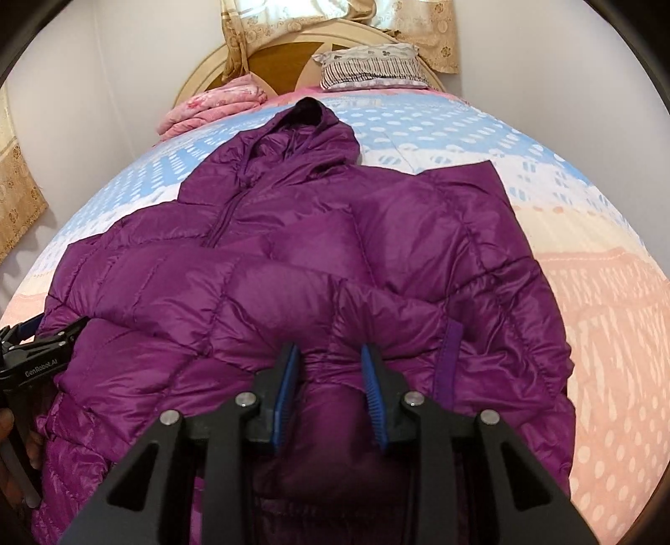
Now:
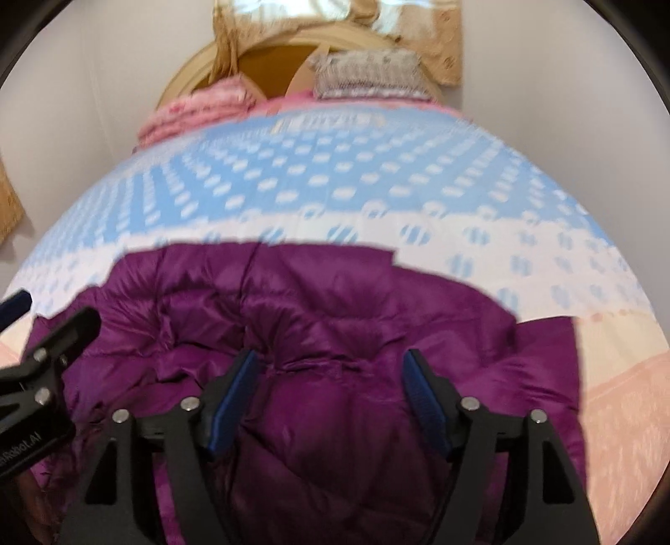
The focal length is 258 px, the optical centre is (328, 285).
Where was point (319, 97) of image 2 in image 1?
[325, 89]
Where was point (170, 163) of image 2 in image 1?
[194, 145]
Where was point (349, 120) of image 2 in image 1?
[350, 104]
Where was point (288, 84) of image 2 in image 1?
[296, 79]
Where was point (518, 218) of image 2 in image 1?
[482, 153]
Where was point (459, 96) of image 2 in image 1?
[458, 85]
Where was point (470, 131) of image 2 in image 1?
[458, 106]
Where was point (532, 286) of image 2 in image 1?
hidden
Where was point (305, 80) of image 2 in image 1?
[312, 75]
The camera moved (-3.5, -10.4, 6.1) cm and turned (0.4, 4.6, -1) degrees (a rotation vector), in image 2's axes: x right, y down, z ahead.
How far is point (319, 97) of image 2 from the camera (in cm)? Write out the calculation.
Match in image 1: (325, 89)
Lens distortion: too large to triangulate
Estimated depth ≈ 94.5 cm
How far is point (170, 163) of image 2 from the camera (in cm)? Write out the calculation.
Match in image 1: (194, 145)
Lens distortion: too large to triangulate
Estimated depth ≈ 52.2 cm
